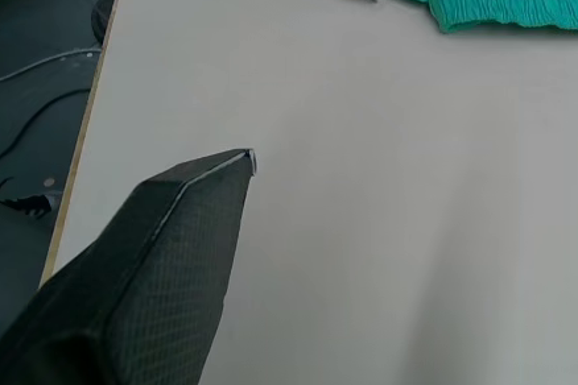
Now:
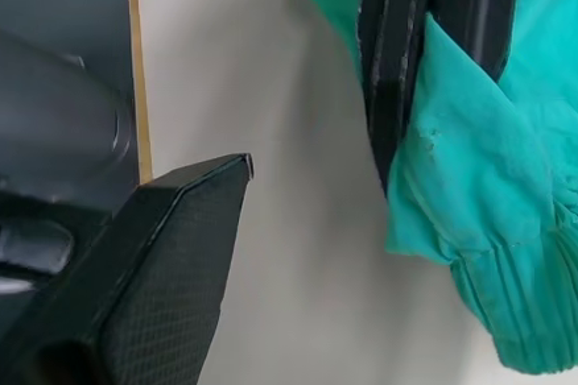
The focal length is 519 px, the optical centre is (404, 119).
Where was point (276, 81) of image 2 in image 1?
hidden
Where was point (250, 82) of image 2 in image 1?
hidden
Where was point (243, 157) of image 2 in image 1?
on the gripper
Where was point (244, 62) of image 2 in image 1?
hidden
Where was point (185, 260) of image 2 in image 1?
on the gripper
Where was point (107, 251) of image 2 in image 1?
on the gripper
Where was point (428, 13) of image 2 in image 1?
moved
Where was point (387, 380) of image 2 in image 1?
out of view
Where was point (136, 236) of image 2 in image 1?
on the gripper
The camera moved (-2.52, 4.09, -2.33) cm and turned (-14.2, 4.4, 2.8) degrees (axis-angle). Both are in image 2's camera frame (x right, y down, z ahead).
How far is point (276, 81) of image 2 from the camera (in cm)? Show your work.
Match in image 1: hidden, so can't triangulate
Depth ≈ 19.3 cm
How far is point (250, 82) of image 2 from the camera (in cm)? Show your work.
Match in image 1: hidden, so can't triangulate
Depth ≈ 19.2 cm
